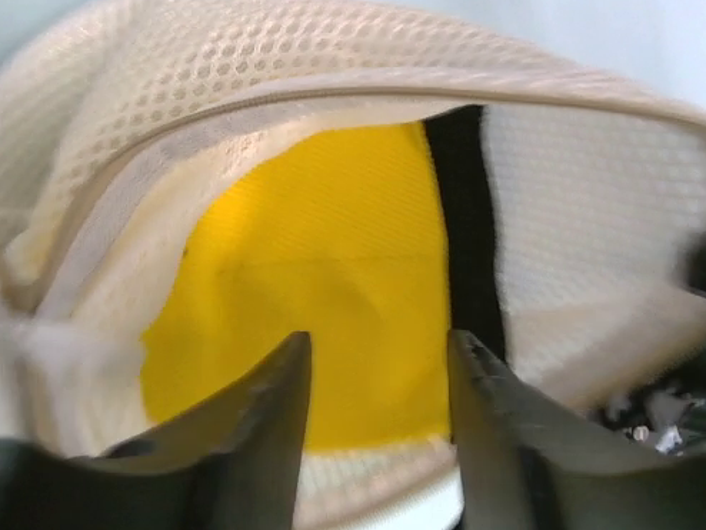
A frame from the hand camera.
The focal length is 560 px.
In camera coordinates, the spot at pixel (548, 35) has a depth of 30.8 centimeters.
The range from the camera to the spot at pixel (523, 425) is 8.3 centimeters.
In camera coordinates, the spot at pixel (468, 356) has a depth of 12.1 centimeters.
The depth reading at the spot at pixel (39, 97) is 16.4 centimeters.
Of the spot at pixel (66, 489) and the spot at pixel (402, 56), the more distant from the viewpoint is the spot at pixel (402, 56).
